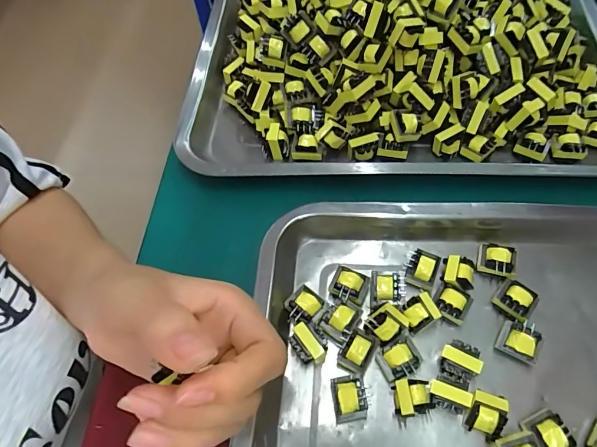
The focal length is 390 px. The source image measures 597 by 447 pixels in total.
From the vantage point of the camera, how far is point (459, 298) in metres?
0.249

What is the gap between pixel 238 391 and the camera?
0.165 meters

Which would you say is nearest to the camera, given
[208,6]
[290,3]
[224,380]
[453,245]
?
[224,380]

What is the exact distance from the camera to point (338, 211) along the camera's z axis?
0.291 m

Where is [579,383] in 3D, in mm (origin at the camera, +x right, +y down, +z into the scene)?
(179, 102, 228)

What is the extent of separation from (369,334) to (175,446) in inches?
4.94

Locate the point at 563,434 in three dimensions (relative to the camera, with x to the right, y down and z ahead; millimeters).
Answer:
(147, 117, 199)

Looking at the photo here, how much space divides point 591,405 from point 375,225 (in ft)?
0.589

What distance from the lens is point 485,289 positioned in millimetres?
264

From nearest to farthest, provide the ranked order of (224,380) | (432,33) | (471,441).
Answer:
(224,380)
(471,441)
(432,33)

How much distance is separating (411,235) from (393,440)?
0.450 feet

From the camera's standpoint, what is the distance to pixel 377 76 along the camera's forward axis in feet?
1.020

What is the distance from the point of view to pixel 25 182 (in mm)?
332

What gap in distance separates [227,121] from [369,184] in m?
0.155

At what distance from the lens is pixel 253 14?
0.397m

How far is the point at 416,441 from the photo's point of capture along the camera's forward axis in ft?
0.747

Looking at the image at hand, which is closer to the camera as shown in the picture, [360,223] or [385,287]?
[385,287]

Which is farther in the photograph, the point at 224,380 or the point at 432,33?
the point at 432,33

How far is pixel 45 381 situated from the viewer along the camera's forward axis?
10.04 inches

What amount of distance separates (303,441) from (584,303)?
0.679 feet

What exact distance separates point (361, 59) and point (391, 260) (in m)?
0.164

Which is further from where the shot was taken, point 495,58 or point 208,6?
point 208,6

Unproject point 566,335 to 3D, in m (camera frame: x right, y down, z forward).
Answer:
(0.180, 0.075, 0.241)
